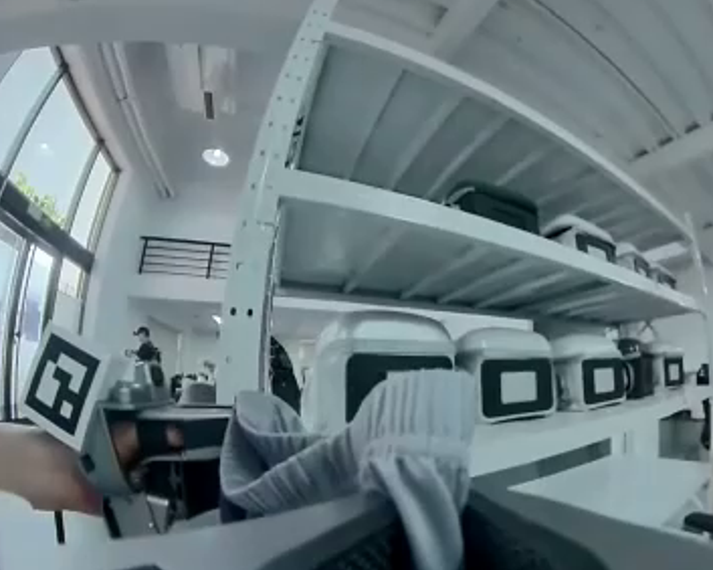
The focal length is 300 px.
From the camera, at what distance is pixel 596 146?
6.019 ft

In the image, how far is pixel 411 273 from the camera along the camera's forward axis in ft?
2.883

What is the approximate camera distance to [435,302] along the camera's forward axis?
45.11 inches

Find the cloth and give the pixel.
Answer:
(415, 494)

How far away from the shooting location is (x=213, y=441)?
19.4 centimetres

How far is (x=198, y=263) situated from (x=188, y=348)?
1.946 metres

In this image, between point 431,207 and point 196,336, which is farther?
point 196,336

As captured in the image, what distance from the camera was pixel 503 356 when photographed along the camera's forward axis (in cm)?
67.2

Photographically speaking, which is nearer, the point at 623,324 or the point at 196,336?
the point at 623,324

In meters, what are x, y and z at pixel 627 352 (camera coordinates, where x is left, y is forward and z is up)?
(-0.985, 0.817, -0.232)

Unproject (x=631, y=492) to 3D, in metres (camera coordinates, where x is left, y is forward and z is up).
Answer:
(-1.049, 0.715, -0.827)

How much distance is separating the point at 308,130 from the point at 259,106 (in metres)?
4.678

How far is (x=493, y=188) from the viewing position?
75.5 cm

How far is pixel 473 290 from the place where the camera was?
3.218 feet

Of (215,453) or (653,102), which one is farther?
(653,102)

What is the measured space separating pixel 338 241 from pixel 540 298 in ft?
2.625

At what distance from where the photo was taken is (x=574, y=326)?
1355 mm

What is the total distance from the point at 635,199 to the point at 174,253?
7281mm
